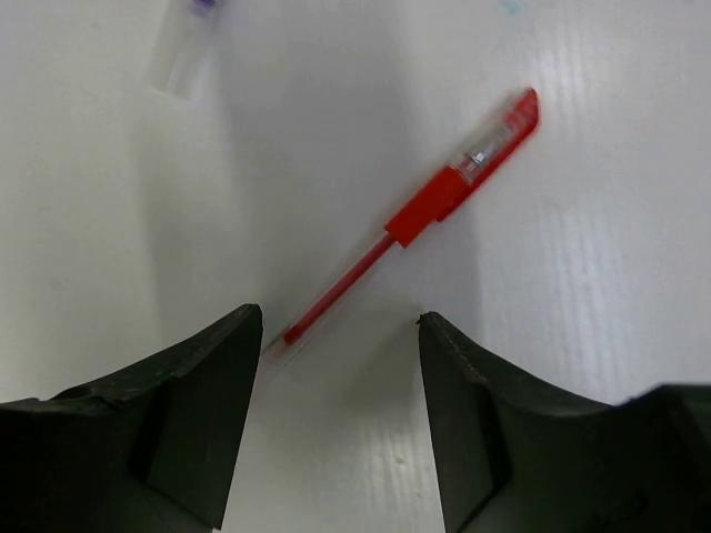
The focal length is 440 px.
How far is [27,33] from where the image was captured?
0.143 meters

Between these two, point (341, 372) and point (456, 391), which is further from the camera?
point (341, 372)

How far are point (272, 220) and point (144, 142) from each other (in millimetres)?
50

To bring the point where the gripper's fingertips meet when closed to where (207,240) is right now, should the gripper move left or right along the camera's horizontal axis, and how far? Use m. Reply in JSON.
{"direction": "left", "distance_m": 0.045}

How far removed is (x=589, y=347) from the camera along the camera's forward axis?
152mm

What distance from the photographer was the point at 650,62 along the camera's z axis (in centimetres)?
14.5

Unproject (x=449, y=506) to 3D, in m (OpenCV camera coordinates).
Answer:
(0.022, 0.054, 0.099)

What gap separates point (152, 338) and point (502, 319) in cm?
12.2

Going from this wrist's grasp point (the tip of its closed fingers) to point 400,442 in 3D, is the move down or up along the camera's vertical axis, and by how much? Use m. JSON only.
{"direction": "down", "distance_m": 0.045}

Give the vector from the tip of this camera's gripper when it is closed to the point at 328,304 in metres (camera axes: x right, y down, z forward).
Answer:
(-0.003, -0.005, 0.002)

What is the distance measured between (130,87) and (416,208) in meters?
0.104

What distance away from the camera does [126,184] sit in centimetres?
14.7

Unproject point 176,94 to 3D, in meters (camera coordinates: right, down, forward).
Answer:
(-0.060, -0.059, 0.145)

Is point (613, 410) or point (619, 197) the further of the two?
point (619, 197)

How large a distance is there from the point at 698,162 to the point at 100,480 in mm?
188

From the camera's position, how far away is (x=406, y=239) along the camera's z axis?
0.143 metres

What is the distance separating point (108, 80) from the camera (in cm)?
14.5

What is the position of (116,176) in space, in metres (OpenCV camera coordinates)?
(-0.081, -0.032, 0.147)

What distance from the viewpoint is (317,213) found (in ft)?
0.487

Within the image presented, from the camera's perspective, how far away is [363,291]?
0.151 metres

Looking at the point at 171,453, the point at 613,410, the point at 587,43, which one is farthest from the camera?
the point at 587,43

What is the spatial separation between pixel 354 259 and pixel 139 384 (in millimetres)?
84

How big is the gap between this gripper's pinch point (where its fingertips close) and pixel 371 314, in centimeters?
1.2

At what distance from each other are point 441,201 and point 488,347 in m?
0.053

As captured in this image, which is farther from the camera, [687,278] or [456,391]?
[687,278]

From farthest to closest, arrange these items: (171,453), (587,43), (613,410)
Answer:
1. (587,43)
2. (171,453)
3. (613,410)

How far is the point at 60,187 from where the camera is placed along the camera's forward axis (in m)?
0.147
